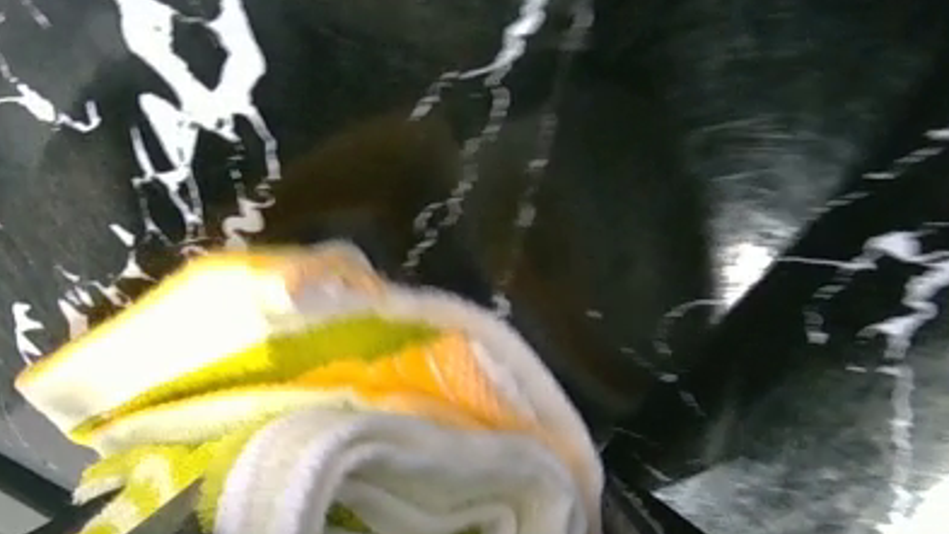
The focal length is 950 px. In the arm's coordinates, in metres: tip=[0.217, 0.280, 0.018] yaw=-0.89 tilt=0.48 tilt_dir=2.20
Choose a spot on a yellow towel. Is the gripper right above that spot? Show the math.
Yellow towel: at (397, 472)
Going straight down, the gripper lands at: (418, 486)
Gap right in the picture ≈ 0.005 m (measured parallel to the ground, though from here the point appears left of the landing spot)
Gap up in the picture ≈ 0.023 m
Picture right, in the arm's axes = (cos(yaw), sin(yaw)) = (cos(-0.89), sin(-0.89)) = (0.629, -0.777)
Picture up, in the arm's axes = (-sin(yaw), cos(yaw)) = (0.777, 0.629)
Move = gap right × picture right + gap up × picture up = 0.005 × (0.629, -0.777) + 0.023 × (0.777, 0.629) = (0.021, 0.011) m
Goal = tip + move = (0.217, 0.280) + (0.021, 0.011) = (0.238, 0.291) m
Length of the move = √(0.021² + 0.011²) = 0.024 m
Lined up (within 0.02 m)? 0.024 ≥ 0.02, so no
